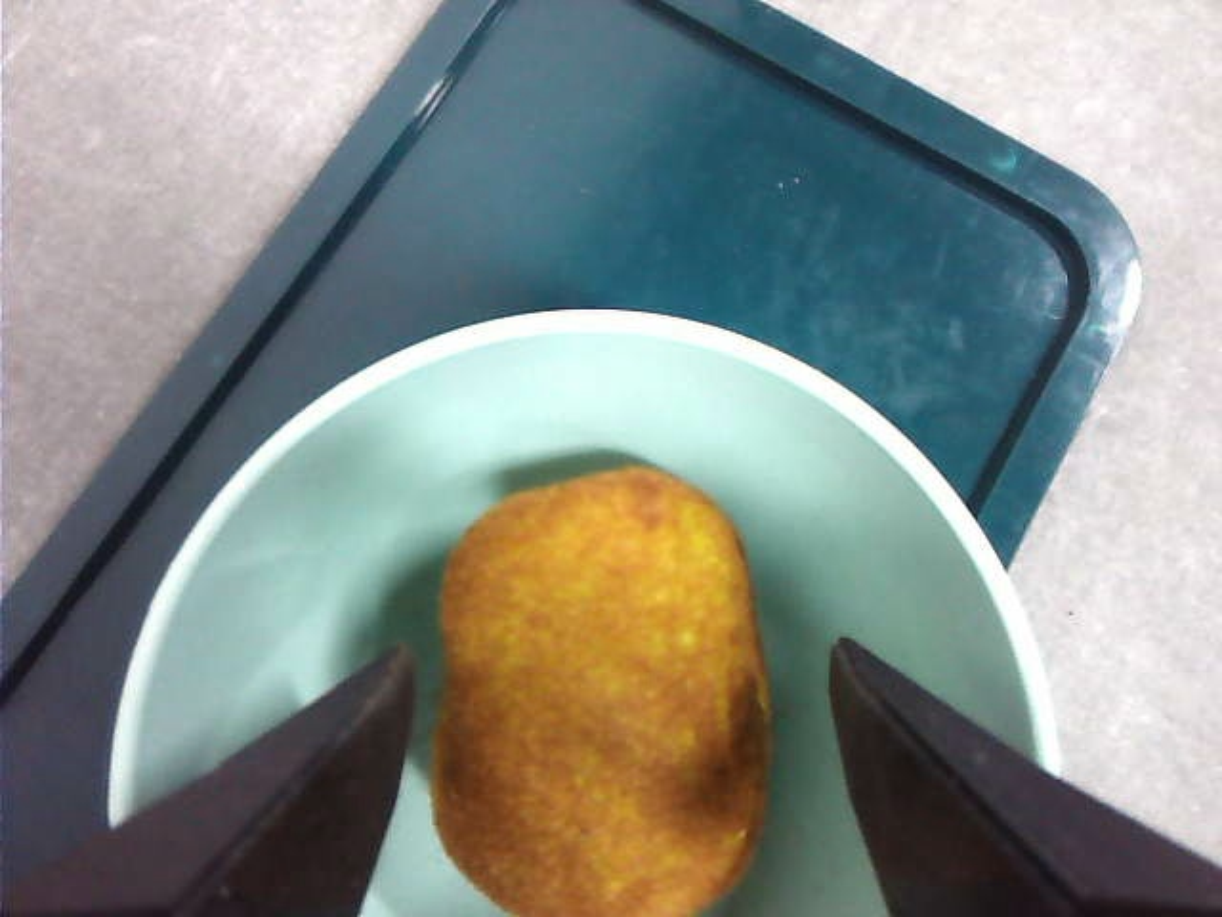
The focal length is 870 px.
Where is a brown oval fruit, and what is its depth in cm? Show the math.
Position in the image: (602, 698)
Edge pixels: (443, 690), (768, 690)
Size in pixels = 768 − 443 = 325 px
Physical size ≈ 5.1 cm
Distance = focal length × physical size ÷ size in pixels = 870 × 5.1 ÷ 325 = 13.7 cm
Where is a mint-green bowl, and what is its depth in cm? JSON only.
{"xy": [860, 518], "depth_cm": 13.3}
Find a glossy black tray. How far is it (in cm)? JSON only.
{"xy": [764, 191], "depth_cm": 19.3}
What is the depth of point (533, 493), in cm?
14.6
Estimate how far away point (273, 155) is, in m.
0.195
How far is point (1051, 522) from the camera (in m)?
0.182
